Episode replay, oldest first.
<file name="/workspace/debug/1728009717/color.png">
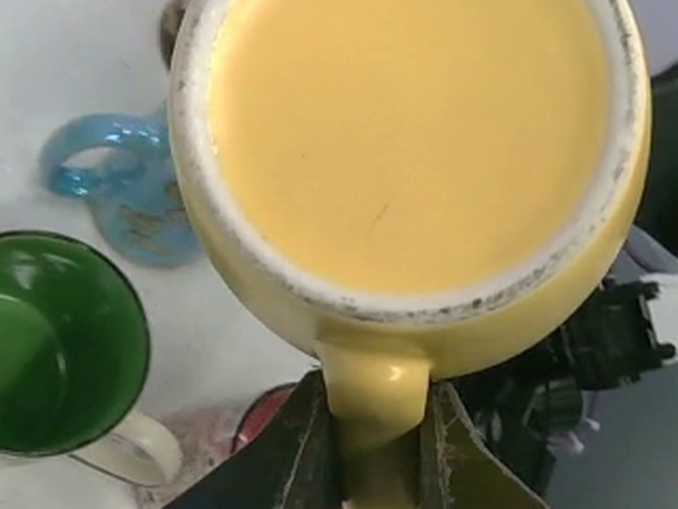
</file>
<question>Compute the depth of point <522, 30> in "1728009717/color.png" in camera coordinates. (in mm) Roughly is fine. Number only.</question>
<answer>105</answer>
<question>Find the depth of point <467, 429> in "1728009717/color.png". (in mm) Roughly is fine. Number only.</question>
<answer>111</answer>
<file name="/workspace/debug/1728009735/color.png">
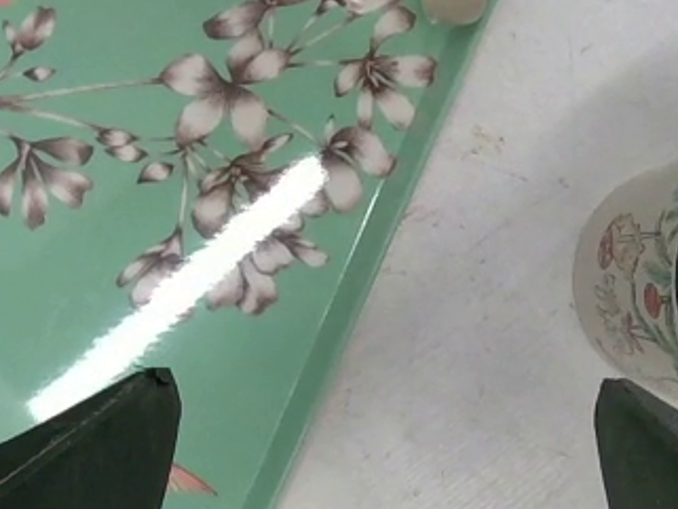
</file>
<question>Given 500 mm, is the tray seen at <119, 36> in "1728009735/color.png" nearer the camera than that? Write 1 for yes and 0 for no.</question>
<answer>1</answer>
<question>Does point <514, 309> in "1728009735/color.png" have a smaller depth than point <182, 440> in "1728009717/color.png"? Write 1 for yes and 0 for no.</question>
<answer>1</answer>
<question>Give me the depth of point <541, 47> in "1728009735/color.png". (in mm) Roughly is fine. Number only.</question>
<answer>359</answer>
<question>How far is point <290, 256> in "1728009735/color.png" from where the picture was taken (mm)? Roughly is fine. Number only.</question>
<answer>350</answer>
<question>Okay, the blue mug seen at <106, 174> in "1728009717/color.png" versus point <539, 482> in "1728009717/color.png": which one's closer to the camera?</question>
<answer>blue mug seen at <106, 174> in "1728009717/color.png"</answer>
